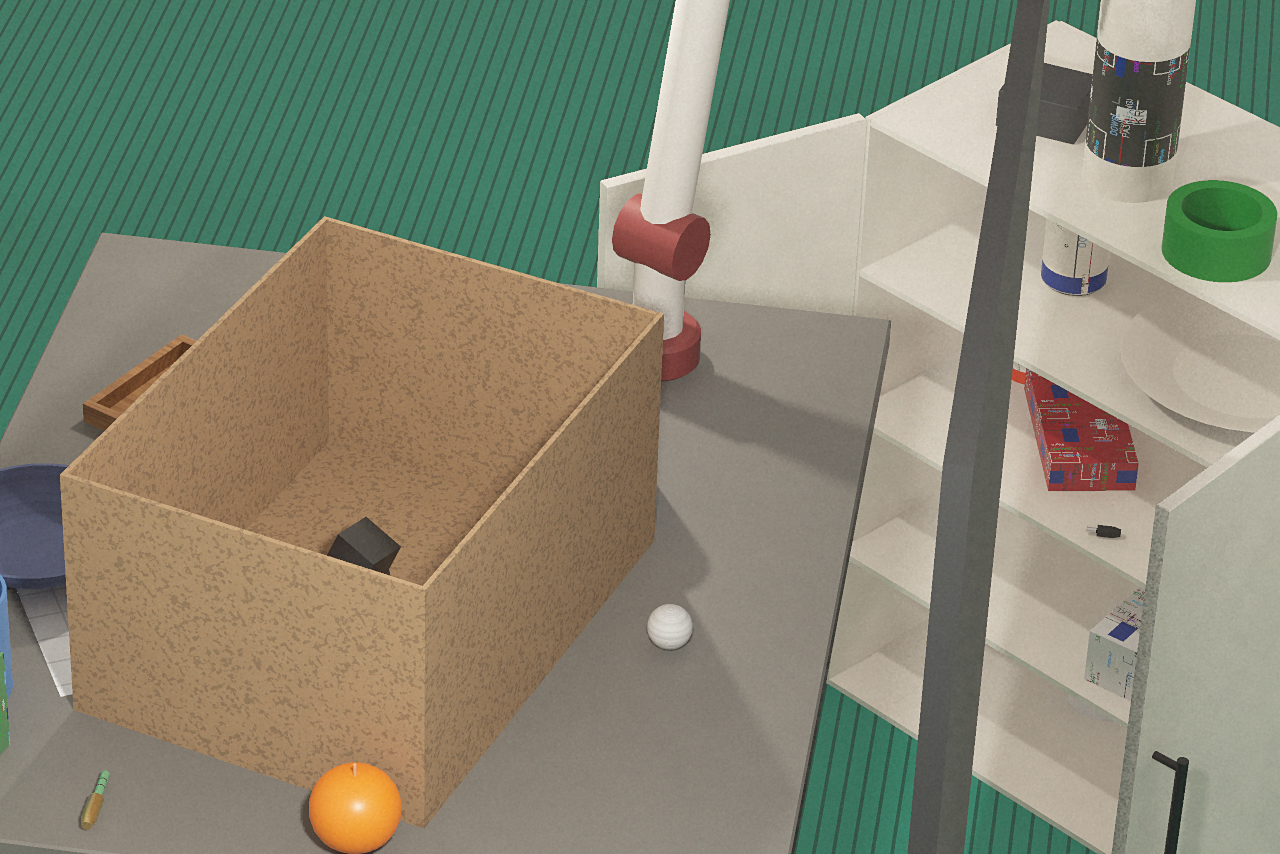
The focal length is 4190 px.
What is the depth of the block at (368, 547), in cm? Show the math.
True size ≈ 4.6 cm
Endpoints: (340, 533), (393, 559)
Size in pixels = √((393 - 340)² + (559 - 533)²) = 59 px
Depth = focal length · true size / size in pixels = 4190 · 4.6 / 59 = 326.7 cm
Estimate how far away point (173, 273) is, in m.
3.682
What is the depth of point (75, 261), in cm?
515.7
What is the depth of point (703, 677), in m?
3.240
